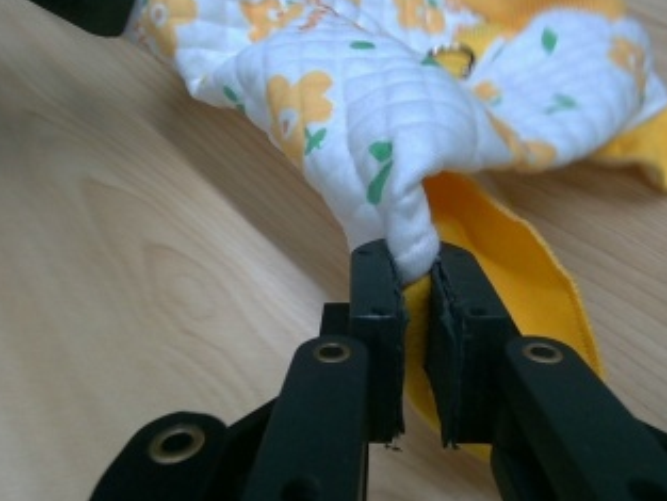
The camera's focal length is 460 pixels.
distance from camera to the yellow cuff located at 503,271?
128 mm
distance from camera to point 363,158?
109 mm
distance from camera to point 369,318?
76 mm
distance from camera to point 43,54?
296 mm
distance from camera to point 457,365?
75 mm
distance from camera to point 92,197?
217 mm
